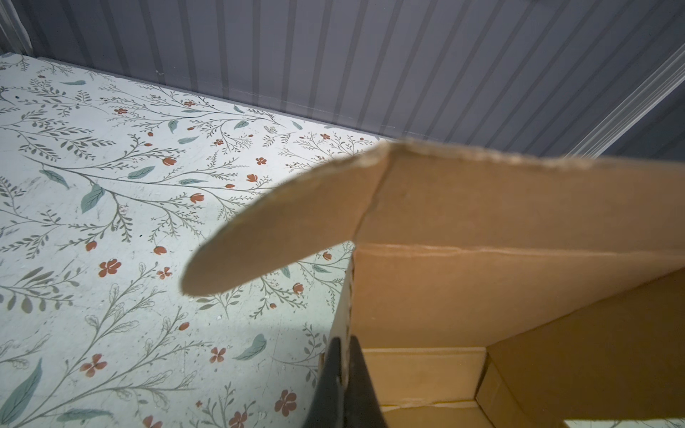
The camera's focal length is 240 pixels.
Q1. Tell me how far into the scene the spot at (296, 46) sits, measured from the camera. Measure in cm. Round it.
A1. 43cm.

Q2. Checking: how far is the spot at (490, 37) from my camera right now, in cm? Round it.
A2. 44cm.

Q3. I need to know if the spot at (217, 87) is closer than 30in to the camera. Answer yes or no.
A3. Yes.

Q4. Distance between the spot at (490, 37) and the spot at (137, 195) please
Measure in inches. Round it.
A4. 24in.

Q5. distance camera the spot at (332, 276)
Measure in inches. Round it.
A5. 11in.

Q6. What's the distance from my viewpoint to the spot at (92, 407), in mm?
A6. 164mm.

